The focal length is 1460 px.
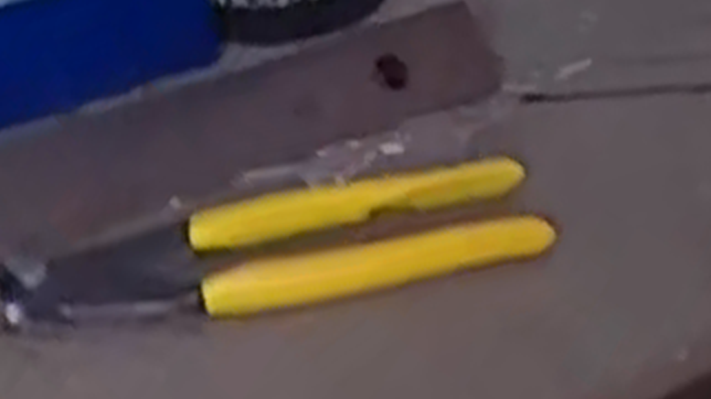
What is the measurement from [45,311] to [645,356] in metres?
0.178

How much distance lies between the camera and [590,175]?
478mm

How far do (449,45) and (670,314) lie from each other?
0.156 m

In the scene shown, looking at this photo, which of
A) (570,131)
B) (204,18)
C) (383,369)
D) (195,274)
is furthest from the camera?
(204,18)

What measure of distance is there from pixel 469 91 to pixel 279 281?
120 millimetres

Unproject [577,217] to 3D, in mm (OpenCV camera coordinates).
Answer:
(70, 5, 458)

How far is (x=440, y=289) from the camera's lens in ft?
1.430

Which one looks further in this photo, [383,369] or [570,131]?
[570,131]

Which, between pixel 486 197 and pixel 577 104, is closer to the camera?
pixel 486 197

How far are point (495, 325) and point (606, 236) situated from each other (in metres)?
0.051

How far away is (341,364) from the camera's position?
409 mm

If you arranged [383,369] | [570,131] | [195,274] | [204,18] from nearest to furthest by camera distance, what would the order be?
[383,369] → [195,274] → [570,131] → [204,18]

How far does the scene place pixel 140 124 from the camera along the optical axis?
0.524 meters

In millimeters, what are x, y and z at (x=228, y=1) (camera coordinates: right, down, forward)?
(-50, -79, 597)

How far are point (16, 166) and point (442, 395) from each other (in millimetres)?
195

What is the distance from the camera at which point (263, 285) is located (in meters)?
0.440

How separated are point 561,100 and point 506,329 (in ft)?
0.430

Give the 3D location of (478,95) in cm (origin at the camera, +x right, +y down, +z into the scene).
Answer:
(4.3, -3.7, 52.0)

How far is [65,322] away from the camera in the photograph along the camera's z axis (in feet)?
1.442

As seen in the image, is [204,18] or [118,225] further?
[204,18]

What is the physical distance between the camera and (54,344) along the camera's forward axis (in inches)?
17.11

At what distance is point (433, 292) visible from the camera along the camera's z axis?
43.5cm

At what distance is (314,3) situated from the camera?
0.598 metres
